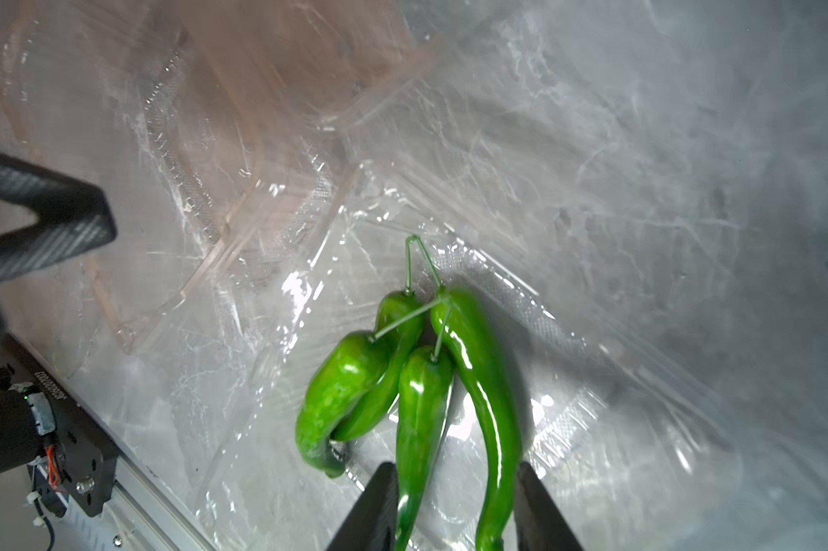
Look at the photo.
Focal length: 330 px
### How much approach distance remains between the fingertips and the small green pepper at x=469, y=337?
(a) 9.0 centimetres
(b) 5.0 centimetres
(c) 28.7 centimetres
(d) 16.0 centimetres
b

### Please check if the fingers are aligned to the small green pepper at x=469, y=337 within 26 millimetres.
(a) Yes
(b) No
a

